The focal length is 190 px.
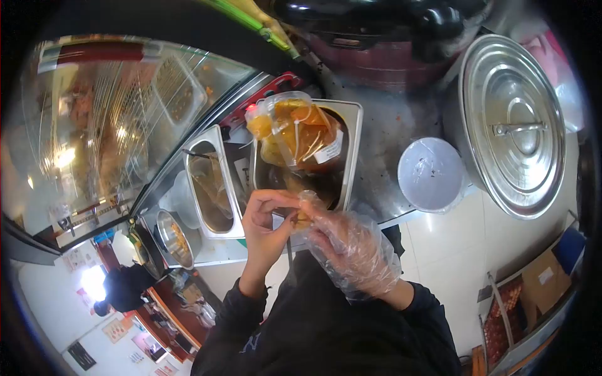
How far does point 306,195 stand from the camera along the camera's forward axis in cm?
24.1

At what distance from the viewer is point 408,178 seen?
270mm

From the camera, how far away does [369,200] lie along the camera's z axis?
0.32m

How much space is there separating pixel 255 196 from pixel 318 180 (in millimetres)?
123

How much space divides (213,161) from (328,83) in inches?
9.50

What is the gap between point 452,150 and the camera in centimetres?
19.2

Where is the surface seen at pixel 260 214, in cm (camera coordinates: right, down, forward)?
(-4.8, 3.7, 25.1)

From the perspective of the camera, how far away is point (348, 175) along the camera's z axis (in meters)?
0.24

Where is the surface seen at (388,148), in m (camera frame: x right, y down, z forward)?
(0.153, -0.063, 0.294)

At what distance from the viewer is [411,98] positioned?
0.26m

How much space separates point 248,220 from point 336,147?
14.4 cm

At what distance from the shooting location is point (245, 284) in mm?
263

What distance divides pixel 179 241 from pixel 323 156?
611mm

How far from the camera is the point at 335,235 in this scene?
203mm

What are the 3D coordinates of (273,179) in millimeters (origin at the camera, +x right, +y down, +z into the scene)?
(-37, -11, 312)

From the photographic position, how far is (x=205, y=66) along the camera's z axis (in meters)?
0.26
